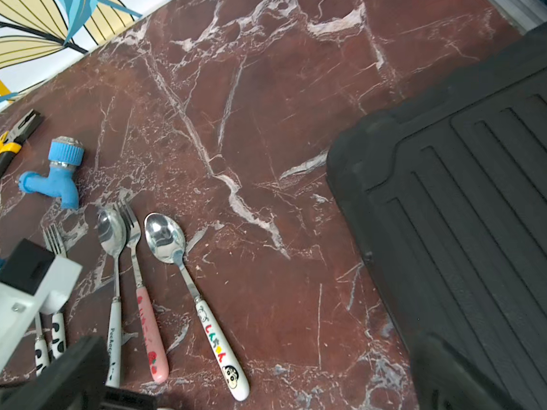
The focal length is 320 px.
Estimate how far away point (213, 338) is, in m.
0.28
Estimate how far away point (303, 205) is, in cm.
30.8
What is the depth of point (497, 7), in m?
0.31
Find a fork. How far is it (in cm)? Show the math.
Location: (147, 317)
Edge pixels: (124, 196), (162, 382)
Span in pixels = √((162 - 124)² + (382 - 196)²) = 190 px
Physical span ≈ 18.9 cm
Depth = focal length × physical span / span in pixels = 320 × 18.9 / 190 = 31.8 cm
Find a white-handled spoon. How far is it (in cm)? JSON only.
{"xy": [163, 231], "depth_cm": 32.3}
